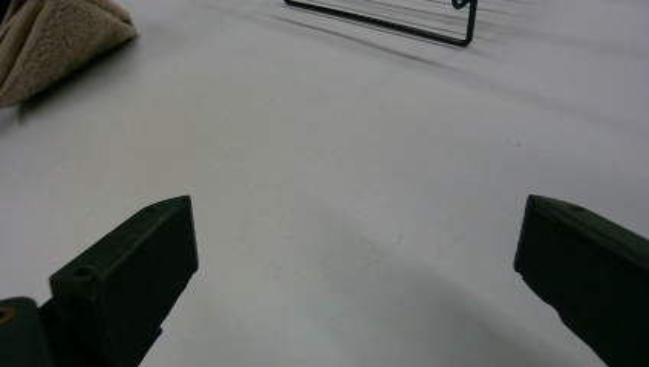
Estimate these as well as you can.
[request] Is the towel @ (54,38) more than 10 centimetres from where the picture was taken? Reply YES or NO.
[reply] YES
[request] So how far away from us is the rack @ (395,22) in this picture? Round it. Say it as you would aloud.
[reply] twenty-seven centimetres
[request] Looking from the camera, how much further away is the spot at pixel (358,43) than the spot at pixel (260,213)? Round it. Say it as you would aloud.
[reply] eight centimetres
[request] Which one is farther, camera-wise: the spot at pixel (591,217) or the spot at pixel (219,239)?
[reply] the spot at pixel (219,239)
